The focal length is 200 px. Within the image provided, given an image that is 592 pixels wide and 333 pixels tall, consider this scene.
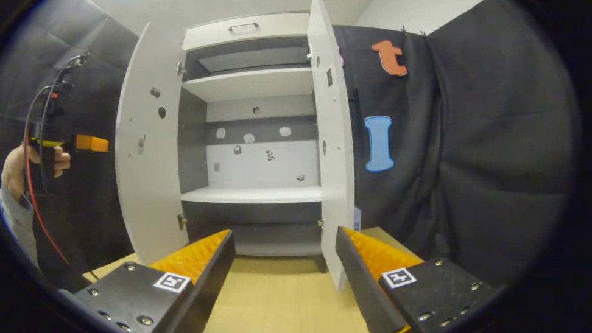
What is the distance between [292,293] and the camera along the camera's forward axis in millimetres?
481

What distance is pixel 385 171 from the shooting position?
0.946m

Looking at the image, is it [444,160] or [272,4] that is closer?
[444,160]

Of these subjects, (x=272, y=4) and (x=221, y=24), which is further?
(x=272, y=4)

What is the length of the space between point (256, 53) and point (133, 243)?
848mm

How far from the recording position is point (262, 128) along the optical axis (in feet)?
2.829

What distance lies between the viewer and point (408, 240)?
3.369ft

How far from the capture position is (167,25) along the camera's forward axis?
1.221 feet

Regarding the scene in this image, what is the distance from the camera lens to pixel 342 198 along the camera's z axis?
0.332 metres

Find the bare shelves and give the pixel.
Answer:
(251, 193)

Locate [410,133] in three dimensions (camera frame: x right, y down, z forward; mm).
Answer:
(618, -184, 902)

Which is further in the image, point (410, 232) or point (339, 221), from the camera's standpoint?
point (410, 232)

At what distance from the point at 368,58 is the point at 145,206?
124.1cm

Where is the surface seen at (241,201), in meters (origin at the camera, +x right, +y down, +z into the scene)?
(-0.164, 0.125, 0.571)

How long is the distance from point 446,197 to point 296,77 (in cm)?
106.1

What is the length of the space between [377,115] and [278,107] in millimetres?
508

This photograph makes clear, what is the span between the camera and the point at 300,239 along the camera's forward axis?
0.730 m

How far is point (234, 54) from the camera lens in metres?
0.638
